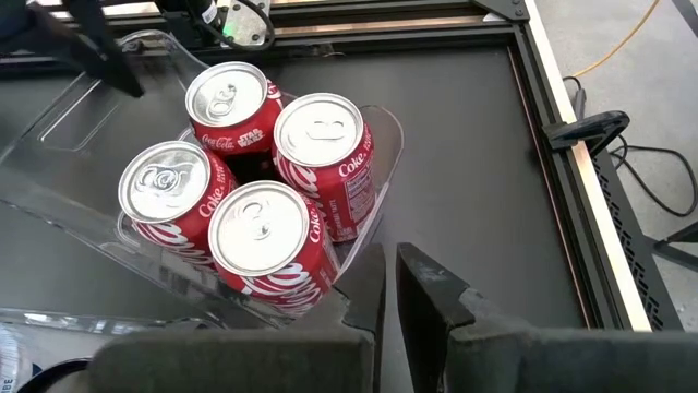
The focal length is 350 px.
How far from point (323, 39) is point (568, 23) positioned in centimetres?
151.4

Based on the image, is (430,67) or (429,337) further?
(430,67)

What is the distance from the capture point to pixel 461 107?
0.401m

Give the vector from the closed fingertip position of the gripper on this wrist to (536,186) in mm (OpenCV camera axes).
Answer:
(172, -30, 248)

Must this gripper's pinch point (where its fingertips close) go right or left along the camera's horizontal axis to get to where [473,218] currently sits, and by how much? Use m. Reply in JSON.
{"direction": "right", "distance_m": 0.103}

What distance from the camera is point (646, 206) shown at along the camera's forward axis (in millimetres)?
1114

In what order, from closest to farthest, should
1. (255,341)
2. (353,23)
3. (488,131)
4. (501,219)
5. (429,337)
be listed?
(255,341) < (429,337) < (501,219) < (488,131) < (353,23)

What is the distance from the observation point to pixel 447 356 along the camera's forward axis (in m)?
0.060

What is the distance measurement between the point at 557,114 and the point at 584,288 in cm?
17.8

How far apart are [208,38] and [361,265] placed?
420mm

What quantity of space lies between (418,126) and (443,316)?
1.135 feet

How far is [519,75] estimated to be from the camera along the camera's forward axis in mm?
407

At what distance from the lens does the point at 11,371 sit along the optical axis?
0.301m

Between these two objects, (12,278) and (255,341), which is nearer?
(255,341)

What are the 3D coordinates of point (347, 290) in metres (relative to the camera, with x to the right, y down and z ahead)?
(-0.002, 0.019, 0.073)

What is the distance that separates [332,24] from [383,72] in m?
0.093

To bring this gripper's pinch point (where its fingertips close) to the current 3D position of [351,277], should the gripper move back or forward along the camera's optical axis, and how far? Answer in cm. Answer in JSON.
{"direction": "back", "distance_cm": 3.0}

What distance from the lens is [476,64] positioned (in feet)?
1.414

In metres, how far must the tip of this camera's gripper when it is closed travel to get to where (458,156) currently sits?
0.288

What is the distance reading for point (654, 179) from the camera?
45.14 inches

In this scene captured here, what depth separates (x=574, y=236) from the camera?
0.325 meters

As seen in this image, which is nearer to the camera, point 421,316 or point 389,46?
point 421,316

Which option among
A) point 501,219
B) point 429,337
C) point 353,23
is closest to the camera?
point 429,337

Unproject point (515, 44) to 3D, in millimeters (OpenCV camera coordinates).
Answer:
(189, -182, 417)

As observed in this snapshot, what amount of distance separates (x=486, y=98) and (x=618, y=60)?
137.9 centimetres

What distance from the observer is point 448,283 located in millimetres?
76

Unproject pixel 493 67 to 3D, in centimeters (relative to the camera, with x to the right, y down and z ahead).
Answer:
(16.8, -16.0, 43.0)
